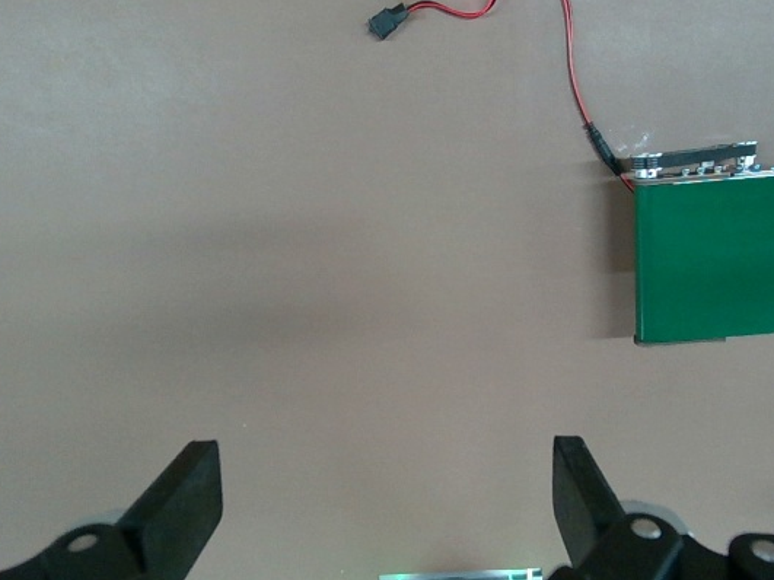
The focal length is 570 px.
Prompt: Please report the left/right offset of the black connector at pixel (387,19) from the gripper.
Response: Left 3 centimeters.

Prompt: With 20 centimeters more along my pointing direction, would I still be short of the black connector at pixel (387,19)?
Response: Yep.

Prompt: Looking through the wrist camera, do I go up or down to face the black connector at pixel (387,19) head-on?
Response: Up.

